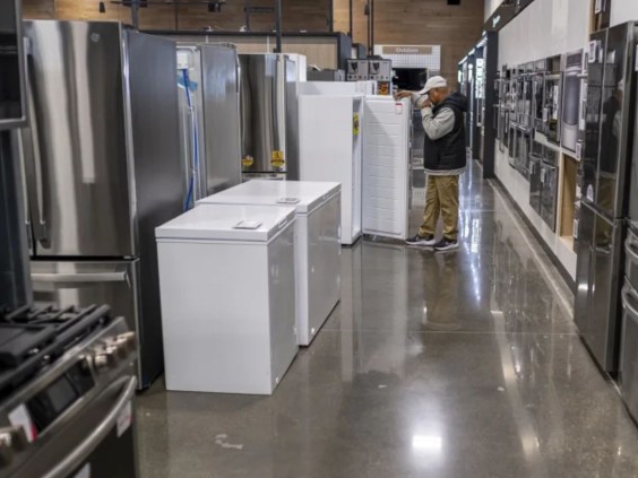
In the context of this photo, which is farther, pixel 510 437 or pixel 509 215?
pixel 509 215

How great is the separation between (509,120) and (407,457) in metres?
7.31

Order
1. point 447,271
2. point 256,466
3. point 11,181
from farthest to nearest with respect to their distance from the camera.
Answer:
1. point 447,271
2. point 256,466
3. point 11,181

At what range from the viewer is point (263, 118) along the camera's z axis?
6190 millimetres

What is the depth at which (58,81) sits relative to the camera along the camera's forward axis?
3435 millimetres

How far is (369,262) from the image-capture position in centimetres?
649

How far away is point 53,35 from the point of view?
3.39 meters

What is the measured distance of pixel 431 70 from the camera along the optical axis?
16.8 metres

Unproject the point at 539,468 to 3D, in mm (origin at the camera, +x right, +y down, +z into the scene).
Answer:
(952, 995, 2944)

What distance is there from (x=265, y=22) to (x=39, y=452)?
19898 millimetres

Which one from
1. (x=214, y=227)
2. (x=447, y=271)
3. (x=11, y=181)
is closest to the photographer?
(x=11, y=181)

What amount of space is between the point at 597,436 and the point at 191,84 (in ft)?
10.4

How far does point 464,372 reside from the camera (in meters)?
3.99

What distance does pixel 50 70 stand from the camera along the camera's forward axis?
135 inches

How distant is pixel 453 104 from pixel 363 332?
2971 millimetres

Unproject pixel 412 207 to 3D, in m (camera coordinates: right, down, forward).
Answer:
(1.29, -0.43, 9.44)

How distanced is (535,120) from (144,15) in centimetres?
1510

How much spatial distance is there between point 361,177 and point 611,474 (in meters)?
4.68

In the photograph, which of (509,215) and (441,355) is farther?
(509,215)

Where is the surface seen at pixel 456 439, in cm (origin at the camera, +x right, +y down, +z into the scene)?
(65, 94, 323)

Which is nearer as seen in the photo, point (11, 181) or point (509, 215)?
point (11, 181)

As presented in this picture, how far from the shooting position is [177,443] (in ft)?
10.9

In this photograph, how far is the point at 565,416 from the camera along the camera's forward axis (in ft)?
11.1
